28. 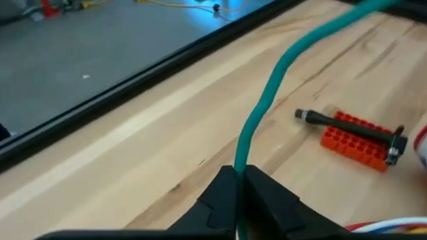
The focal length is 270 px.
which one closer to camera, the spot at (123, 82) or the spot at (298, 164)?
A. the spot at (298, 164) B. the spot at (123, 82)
A
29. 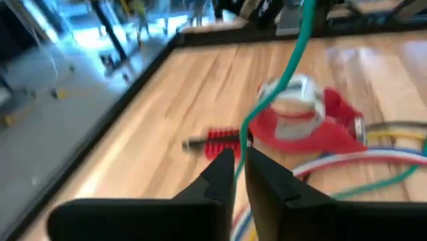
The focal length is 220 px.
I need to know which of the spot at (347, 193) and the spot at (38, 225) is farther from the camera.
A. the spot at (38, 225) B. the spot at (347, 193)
A
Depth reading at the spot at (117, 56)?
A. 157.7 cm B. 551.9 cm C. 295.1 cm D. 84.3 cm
C
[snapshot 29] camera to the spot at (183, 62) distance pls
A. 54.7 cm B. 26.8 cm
A
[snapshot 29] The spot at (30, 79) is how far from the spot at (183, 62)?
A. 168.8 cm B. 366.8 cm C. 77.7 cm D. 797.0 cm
B
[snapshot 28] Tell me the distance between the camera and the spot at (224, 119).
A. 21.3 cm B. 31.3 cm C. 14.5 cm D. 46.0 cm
B
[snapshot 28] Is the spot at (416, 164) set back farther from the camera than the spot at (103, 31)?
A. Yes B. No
B
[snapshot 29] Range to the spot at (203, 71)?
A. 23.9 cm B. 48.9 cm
B
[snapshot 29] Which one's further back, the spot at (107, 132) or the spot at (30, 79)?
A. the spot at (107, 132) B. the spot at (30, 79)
B
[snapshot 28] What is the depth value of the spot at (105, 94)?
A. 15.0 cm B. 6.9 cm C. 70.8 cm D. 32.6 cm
D
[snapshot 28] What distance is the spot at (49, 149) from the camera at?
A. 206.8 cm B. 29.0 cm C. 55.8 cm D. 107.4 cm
B
